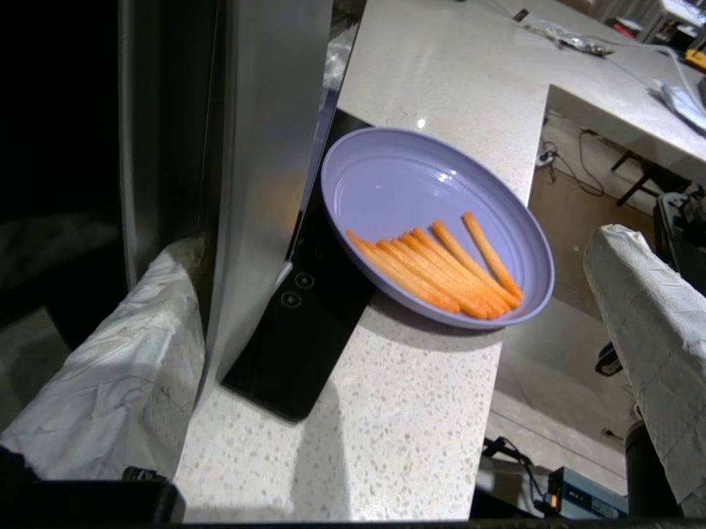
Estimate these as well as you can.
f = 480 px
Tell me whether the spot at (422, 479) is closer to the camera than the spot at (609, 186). Yep
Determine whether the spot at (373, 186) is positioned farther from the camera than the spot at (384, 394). Yep
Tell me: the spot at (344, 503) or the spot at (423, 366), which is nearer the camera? The spot at (344, 503)
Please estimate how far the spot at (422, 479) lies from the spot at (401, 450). 0.02 metres
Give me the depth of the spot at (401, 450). 0.26 metres
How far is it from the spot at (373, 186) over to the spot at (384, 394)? 0.17 metres
